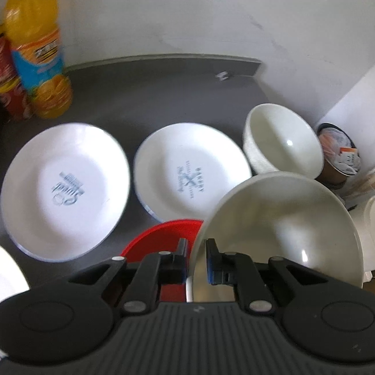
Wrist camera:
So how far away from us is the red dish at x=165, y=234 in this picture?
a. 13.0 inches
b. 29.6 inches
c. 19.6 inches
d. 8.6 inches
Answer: d. 8.6 inches
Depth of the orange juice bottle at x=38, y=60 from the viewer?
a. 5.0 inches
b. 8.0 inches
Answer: b. 8.0 inches
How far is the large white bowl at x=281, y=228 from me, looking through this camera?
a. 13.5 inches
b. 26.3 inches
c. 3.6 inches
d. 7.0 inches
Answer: d. 7.0 inches
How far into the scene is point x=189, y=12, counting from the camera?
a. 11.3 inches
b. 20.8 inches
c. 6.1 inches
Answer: a. 11.3 inches
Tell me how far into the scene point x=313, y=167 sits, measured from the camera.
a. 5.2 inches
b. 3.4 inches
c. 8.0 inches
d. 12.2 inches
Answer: d. 12.2 inches
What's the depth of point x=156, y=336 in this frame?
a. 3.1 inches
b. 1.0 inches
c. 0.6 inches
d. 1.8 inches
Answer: d. 1.8 inches
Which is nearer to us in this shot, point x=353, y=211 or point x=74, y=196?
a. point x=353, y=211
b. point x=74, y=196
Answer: b. point x=74, y=196
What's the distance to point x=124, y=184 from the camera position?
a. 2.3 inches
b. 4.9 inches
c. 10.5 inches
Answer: c. 10.5 inches
